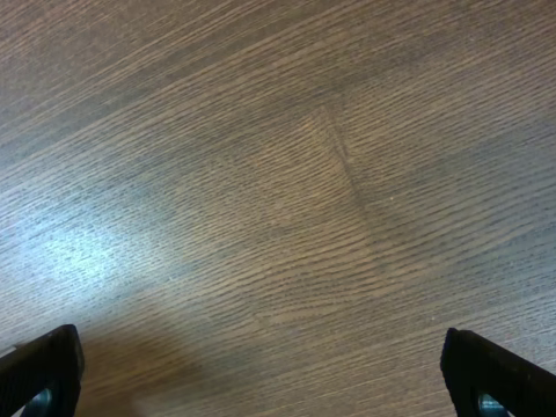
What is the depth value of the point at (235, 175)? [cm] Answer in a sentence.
From the lens, the point at (235, 175) is about 20.5cm away.

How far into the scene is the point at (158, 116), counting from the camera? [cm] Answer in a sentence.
From where the picture was taken, the point at (158, 116) is about 20.8cm away.

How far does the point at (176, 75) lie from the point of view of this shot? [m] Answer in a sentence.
Looking through the camera, the point at (176, 75) is about 0.205m away.

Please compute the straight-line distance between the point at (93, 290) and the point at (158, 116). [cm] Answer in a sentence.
The real-world distance between the point at (93, 290) and the point at (158, 116) is approximately 11.0cm.

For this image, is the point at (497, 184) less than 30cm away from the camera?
yes

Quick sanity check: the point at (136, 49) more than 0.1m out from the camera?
yes

